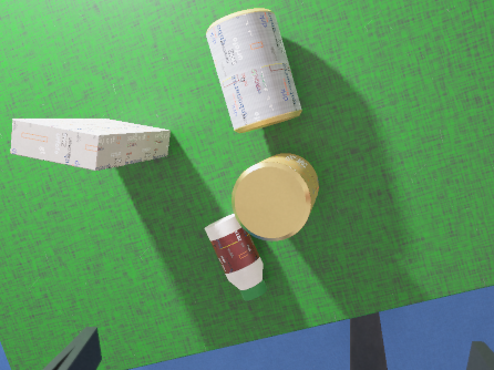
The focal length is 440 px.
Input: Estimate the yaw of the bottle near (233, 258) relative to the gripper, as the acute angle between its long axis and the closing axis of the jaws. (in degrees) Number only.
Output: 64
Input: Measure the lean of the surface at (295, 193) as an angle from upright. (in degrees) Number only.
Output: 90
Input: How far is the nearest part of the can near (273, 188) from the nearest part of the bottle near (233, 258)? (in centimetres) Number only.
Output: 2.3
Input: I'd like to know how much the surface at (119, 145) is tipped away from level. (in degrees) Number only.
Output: 90
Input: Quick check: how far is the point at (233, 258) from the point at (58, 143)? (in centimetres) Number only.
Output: 21.2
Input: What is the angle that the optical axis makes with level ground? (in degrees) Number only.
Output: 74
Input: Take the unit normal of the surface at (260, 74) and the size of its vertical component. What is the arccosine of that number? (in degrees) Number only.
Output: 19
